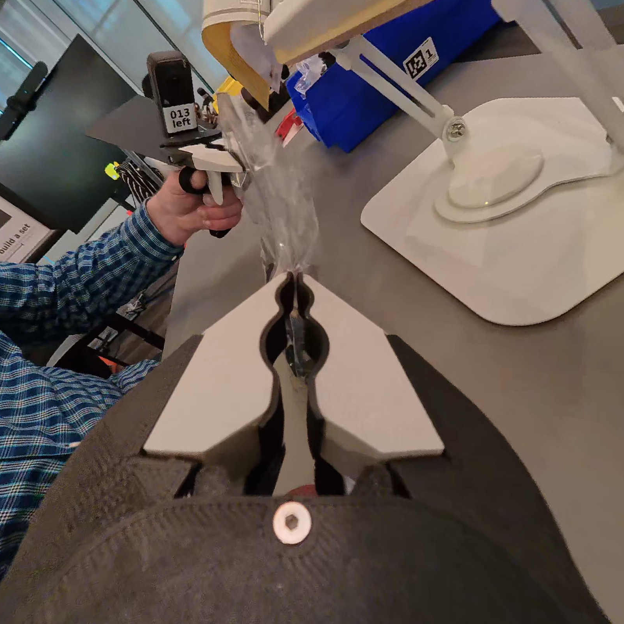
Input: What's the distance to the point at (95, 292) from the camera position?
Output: about 0.471 m
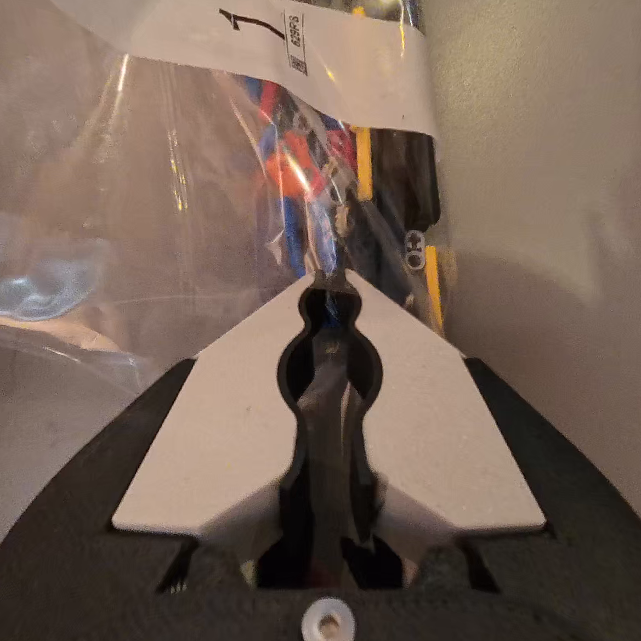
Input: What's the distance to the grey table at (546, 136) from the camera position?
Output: about 0.191 m
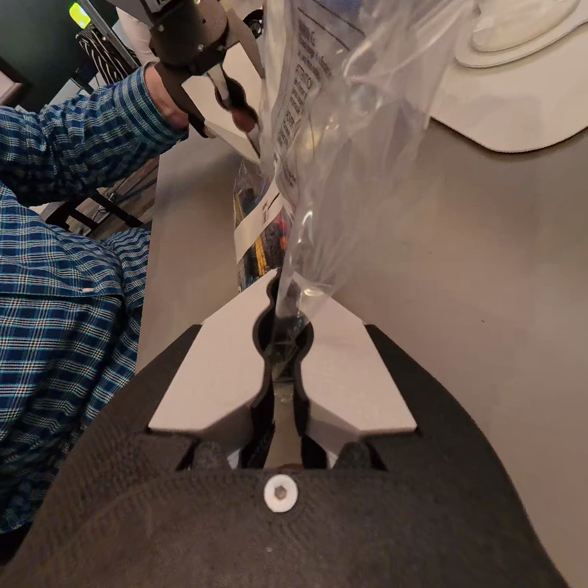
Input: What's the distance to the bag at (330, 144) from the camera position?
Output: about 0.068 m
